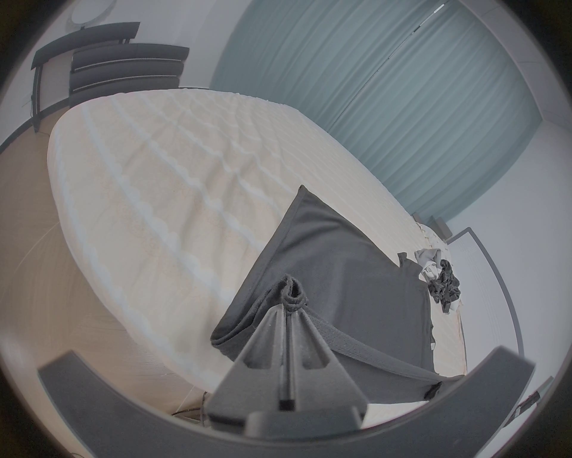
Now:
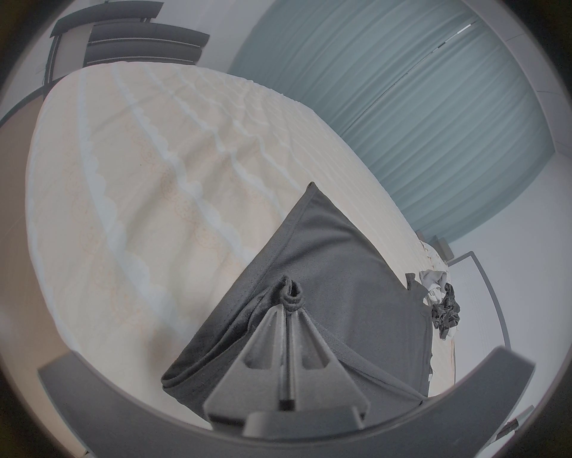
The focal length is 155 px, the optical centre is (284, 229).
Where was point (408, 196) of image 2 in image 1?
[401, 181]
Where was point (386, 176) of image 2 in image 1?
[377, 164]
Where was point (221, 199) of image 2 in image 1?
[236, 209]
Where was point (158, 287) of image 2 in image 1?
[207, 270]
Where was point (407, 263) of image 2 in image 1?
[400, 244]
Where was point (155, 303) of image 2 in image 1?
[207, 280]
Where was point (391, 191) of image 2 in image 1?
[384, 178]
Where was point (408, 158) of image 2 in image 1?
[396, 144]
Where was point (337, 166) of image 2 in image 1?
[325, 165]
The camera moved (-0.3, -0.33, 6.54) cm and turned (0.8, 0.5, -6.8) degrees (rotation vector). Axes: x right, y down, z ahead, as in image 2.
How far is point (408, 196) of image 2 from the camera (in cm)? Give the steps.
Same point in image 1: (401, 181)
Lens distortion: too large to triangulate
Estimated depth ≈ 130.5 cm
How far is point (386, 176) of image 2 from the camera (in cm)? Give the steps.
Same point in image 1: (377, 164)
Lens distortion: too large to triangulate
Estimated depth ≈ 131.6 cm
